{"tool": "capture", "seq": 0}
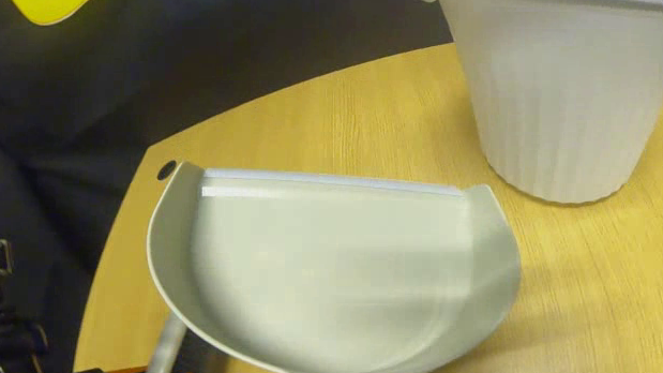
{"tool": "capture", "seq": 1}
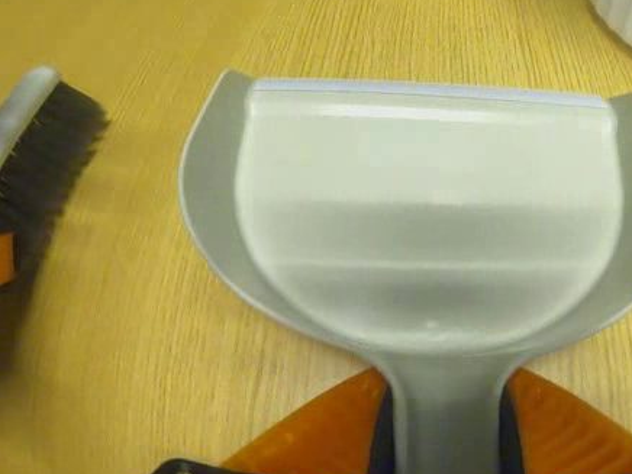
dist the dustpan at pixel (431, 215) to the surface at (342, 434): 10.9cm
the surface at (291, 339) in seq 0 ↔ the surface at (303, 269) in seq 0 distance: 4.7cm
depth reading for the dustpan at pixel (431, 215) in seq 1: 17.7cm
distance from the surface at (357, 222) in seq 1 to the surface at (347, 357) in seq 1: 6.4cm
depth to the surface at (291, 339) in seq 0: 15.0cm
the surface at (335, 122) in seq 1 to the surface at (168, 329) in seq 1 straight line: 13.7cm
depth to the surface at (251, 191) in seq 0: 20.5cm
